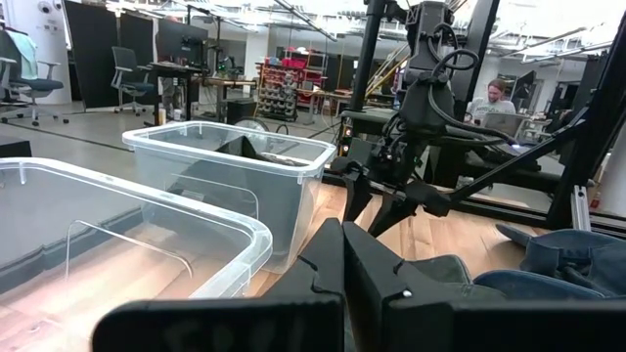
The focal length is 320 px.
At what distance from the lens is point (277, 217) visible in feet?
1.36

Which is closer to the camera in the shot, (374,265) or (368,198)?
(374,265)

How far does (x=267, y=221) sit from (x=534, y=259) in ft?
1.27

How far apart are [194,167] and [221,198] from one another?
0.05 meters

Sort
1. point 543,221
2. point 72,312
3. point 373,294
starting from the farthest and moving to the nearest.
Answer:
point 543,221
point 72,312
point 373,294

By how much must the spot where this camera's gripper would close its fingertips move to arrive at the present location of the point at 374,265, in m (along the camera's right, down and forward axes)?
(0.003, 0.001, -0.036)

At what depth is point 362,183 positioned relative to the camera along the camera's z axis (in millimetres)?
485

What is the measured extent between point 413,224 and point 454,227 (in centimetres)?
8.6

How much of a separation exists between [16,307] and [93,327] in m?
0.09

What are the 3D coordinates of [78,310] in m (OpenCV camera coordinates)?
(-0.244, 0.135, 0.322)

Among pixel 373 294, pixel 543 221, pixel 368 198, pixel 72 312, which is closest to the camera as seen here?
pixel 373 294

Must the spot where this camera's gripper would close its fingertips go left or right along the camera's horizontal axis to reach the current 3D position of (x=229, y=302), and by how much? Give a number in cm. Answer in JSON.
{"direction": "left", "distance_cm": 2.0}

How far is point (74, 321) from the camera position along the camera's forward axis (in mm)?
308

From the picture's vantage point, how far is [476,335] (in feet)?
0.12

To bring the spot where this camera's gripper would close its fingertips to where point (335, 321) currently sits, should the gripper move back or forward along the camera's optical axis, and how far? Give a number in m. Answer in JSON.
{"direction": "back", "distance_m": 0.073}

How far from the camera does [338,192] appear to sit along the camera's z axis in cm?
74.2

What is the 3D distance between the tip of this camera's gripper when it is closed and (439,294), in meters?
0.05

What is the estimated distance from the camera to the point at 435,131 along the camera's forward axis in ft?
1.32

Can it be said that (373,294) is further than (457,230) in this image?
No

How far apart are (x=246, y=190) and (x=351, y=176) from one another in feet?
0.54

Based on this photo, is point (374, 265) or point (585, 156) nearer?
point (374, 265)

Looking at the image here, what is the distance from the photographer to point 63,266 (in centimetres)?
37.4

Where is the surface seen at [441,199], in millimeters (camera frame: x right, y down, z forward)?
(168, 28, 421)

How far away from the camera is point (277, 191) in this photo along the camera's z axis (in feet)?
1.30

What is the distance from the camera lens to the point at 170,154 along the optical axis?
1.372 ft

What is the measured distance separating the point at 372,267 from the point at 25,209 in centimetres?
41.7

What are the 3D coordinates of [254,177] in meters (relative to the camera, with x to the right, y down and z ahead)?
(-0.076, -0.002, 0.396)
